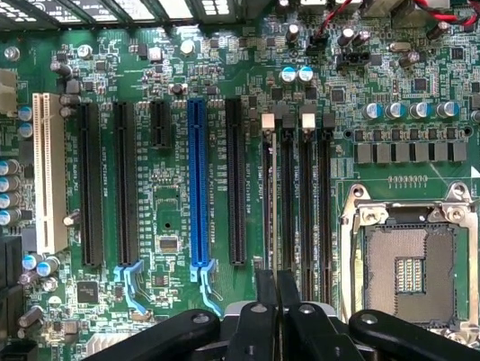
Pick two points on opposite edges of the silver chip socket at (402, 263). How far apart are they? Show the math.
True size ≈ 7.8 cm
Edges: (341, 264), (479, 262)
Size in the image = √((479 - 341)² + (264 - 262)²) = 138 px
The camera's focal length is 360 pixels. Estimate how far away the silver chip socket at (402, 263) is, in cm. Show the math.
Depth = focal length × true size / size in the image = 360 × 7.8 / 138 = 20.3 cm
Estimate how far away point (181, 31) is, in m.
0.199
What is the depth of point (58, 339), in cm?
20.2
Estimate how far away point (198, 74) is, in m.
0.200
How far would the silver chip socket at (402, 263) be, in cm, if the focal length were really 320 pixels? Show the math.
Depth = focal length × true size / size in the image = 320 × 7.8 / 138 = 18.1 cm
